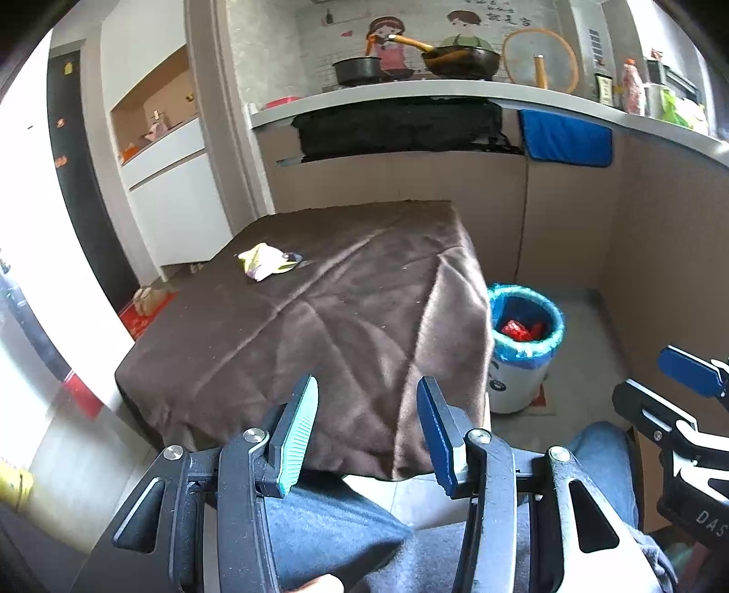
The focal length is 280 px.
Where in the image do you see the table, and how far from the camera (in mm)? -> <255, 346>, 321mm
